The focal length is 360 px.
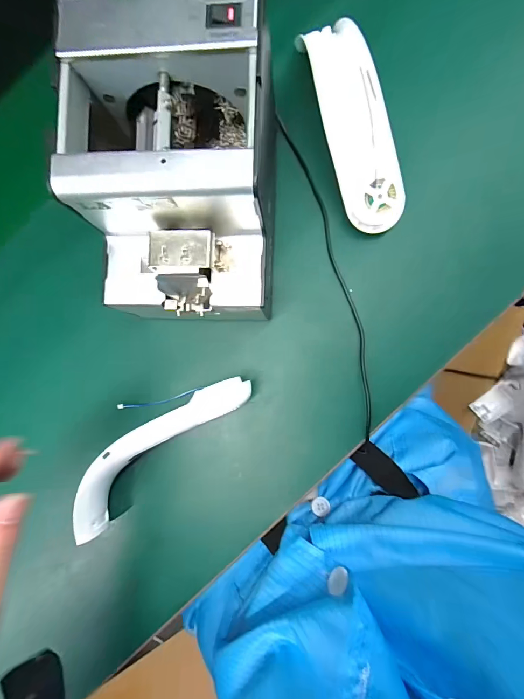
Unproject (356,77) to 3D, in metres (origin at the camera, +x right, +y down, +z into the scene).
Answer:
(0.079, -0.226, 0.295)

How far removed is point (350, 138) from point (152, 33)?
16.7 cm

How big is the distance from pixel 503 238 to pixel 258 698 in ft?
1.335

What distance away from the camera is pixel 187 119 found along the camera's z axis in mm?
267

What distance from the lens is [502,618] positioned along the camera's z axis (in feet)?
0.661

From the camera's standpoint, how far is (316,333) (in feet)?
1.119

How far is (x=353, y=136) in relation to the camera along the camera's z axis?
0.299 meters

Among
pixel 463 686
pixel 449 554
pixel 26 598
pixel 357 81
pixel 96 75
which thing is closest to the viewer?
pixel 463 686

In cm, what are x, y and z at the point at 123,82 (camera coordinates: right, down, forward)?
(-9.3, -17.9, 23.9)

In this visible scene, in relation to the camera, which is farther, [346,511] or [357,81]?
[346,511]

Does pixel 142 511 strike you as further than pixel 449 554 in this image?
Yes

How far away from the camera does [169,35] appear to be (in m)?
0.206

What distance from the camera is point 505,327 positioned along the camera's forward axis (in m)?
0.636

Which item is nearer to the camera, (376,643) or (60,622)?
(376,643)

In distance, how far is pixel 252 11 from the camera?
203 millimetres

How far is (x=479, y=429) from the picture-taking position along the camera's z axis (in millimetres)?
695

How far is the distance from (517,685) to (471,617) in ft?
0.129

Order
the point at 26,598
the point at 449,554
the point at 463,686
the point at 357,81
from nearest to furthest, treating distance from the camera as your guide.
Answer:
the point at 463,686
the point at 449,554
the point at 357,81
the point at 26,598

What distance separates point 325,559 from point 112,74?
1.237 feet

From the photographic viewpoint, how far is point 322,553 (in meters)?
0.280

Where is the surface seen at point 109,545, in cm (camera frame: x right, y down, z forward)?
(-15.9, 20.5, 37.3)

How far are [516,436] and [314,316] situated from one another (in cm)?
63.6

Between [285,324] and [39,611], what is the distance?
365mm
